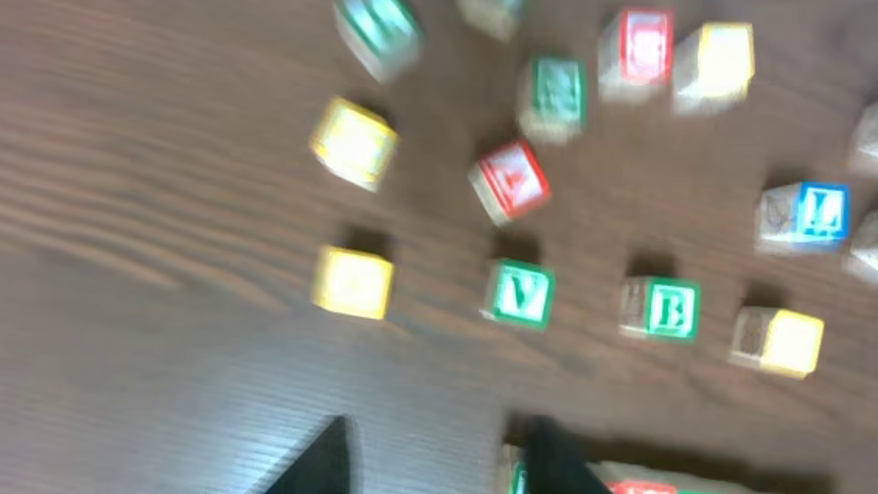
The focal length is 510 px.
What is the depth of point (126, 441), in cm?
27.1
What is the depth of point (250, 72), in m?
0.29
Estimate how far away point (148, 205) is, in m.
0.28
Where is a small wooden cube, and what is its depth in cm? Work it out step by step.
Location: (507, 173)
Opposite edges: (494, 152), (525, 213)
Span in the image = √((525 - 494)² + (213 - 152)²) = 68 px
Physical span ≈ 3.6 cm
Depth = focal length × physical span / span in the image = 510 × 3.6 / 68 = 27.0 cm
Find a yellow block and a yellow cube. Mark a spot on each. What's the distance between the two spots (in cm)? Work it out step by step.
Yellow block: pixel (793, 340), depth ≈ 28.2 cm
Yellow cube: pixel (355, 272), depth ≈ 25.8 cm
Difference across the image ≈ 24.6 cm
Depth difference = 28.2 - 25.8 = 2.4 cm
Straight-line distance = √(difference across the image² + depth difference²) = √(24.6² + 2.4²) = 24.7 cm
